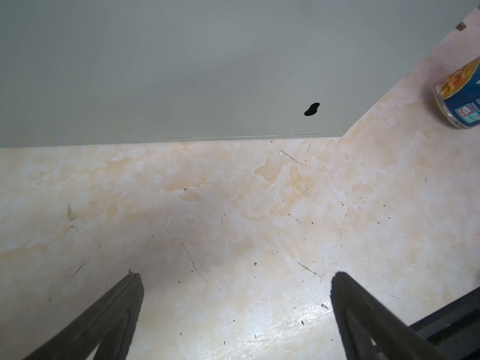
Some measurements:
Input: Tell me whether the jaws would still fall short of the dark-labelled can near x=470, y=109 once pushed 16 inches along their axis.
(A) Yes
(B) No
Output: (B)
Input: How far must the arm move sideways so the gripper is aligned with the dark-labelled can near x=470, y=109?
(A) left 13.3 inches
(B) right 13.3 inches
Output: (B)
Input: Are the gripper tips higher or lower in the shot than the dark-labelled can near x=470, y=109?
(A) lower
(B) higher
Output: (A)
